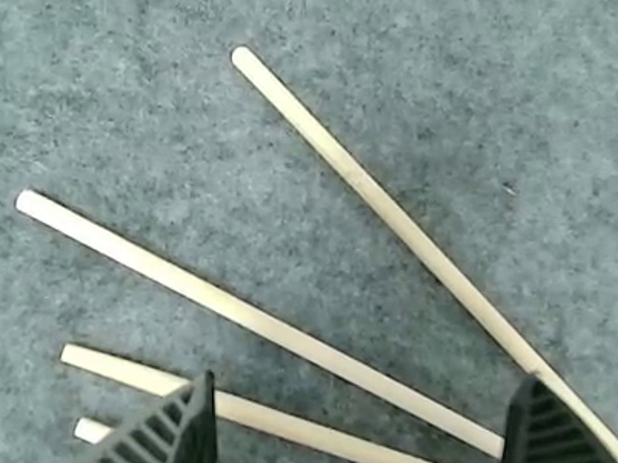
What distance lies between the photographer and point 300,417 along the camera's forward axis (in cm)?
16.7

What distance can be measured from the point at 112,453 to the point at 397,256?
0.10m

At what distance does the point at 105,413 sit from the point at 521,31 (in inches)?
6.02

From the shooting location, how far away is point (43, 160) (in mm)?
168

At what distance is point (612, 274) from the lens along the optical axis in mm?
192

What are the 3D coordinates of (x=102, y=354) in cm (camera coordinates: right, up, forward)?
(-4.8, -2.9, 15.9)

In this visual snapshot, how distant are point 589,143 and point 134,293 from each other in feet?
0.43

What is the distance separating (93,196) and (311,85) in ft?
0.21

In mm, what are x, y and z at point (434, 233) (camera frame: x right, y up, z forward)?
(33, 0, 185)

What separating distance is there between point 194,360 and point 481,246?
3.20 inches

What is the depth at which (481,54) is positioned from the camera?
0.653 ft

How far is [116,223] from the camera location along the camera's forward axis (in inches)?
6.63

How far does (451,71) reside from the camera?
0.642 feet

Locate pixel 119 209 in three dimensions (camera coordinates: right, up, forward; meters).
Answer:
(-0.047, 0.005, 0.169)

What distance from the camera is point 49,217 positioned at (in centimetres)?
16.4

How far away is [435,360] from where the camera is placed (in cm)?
17.7

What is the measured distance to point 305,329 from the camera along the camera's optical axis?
17.2cm

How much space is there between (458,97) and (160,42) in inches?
3.19
